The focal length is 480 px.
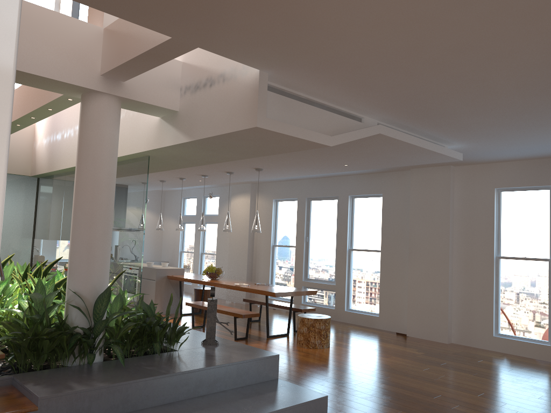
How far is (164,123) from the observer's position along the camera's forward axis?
4.62 m

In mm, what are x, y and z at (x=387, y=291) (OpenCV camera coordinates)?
(1901, 1452, 8124)

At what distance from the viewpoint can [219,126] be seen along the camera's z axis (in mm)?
3961

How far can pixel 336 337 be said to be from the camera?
284 inches

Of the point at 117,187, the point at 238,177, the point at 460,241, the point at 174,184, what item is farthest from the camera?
the point at 174,184

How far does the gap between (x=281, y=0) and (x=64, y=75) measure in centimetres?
204

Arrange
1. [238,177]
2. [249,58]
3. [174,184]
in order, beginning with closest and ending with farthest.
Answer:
1. [249,58]
2. [238,177]
3. [174,184]

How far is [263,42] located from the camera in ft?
10.3

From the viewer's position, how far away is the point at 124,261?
5304 millimetres

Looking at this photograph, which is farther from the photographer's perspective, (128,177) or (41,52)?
(128,177)

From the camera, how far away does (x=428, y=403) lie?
14.3 ft

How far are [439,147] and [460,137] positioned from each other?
0.82 ft

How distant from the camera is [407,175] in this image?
8026 millimetres

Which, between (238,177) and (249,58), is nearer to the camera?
(249,58)

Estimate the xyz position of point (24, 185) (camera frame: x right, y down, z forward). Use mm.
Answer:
(-3972, -336, 7551)

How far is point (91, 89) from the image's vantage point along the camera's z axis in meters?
3.89

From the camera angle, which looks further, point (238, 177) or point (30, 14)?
point (238, 177)

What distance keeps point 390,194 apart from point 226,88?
499cm

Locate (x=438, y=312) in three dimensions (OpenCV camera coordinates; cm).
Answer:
(249, 162, 730)

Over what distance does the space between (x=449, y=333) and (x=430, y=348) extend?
631mm

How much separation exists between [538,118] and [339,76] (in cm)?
222

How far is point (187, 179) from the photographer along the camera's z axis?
9.19 metres

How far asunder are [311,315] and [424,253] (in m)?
2.20
